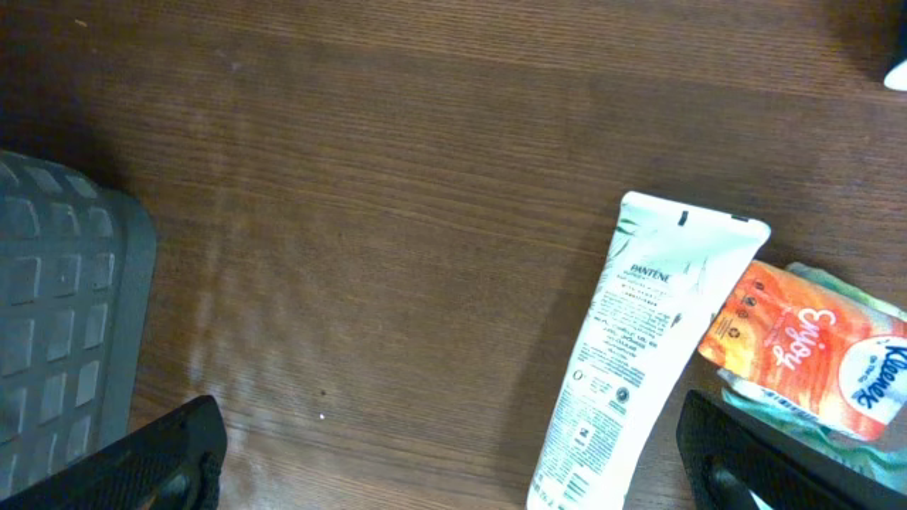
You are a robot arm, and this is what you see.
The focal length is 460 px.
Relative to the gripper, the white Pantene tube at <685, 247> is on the right.
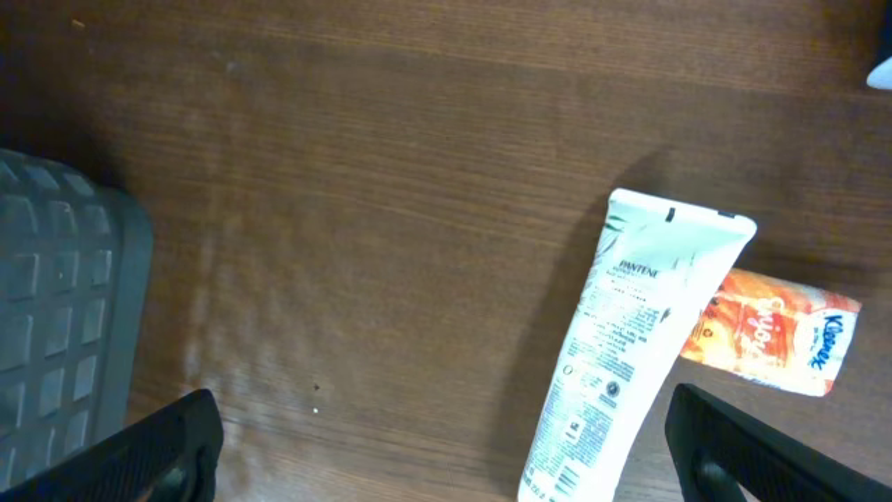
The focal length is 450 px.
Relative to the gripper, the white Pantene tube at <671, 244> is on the right.
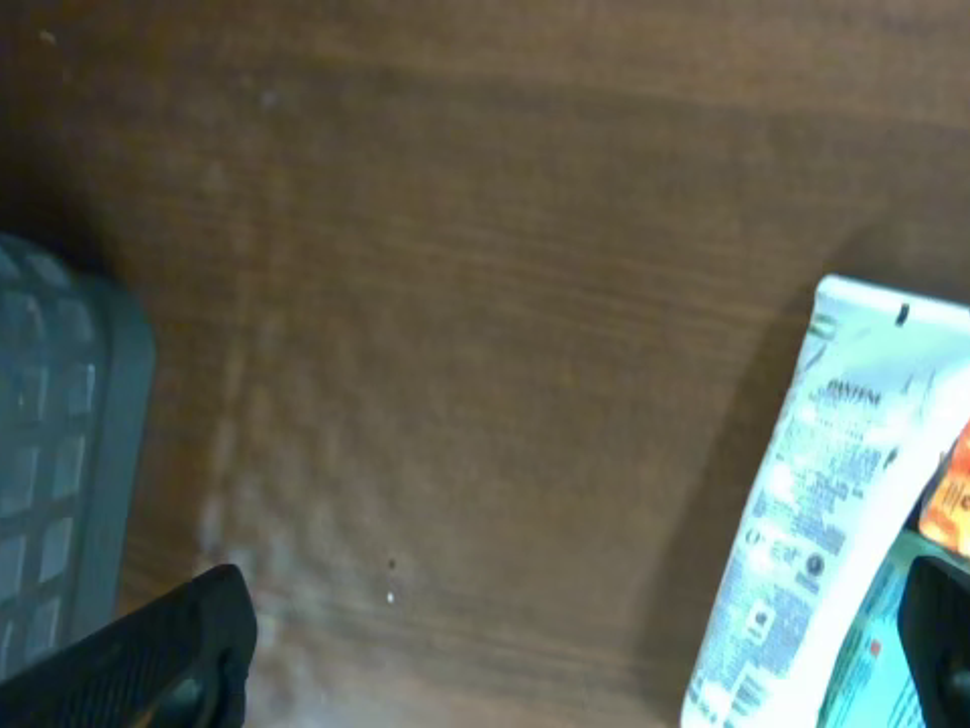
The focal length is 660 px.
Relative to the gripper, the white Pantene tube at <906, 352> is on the right.
